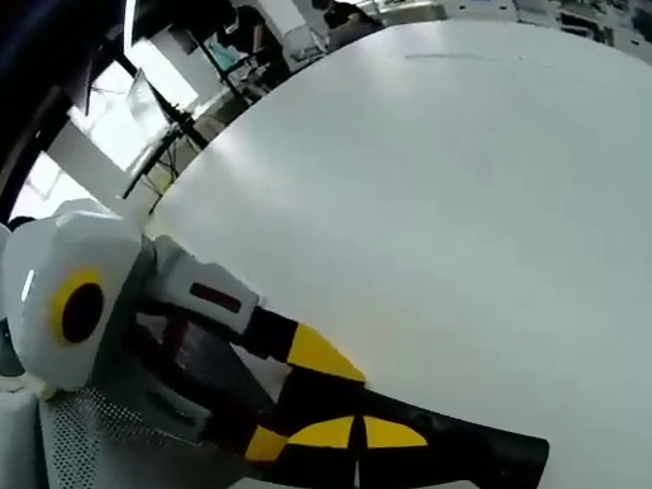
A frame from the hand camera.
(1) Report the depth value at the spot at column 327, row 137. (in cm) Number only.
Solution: 32.9
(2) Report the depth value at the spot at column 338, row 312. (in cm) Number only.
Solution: 17.0
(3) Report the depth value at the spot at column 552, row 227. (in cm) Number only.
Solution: 12.8
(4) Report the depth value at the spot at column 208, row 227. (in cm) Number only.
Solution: 34.3
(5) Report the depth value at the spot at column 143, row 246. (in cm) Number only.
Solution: 9.2
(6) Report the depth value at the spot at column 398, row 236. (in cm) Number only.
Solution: 18.3
